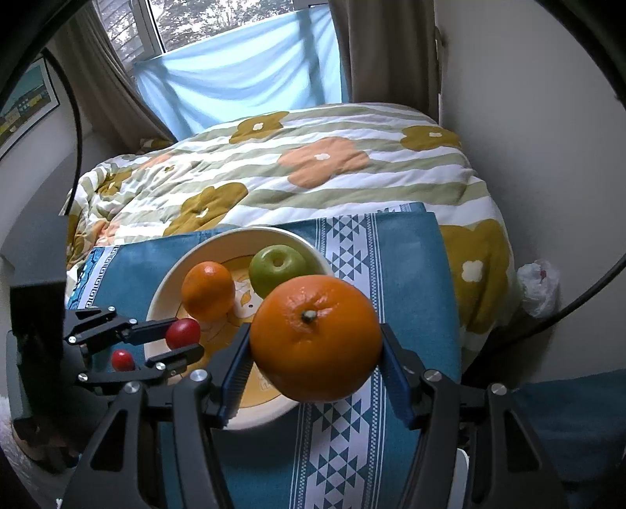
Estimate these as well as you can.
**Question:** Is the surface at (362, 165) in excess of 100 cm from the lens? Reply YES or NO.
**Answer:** NO.

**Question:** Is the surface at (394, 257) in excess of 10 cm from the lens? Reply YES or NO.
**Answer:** YES.

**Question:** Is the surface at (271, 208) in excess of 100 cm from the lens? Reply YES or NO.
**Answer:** NO.

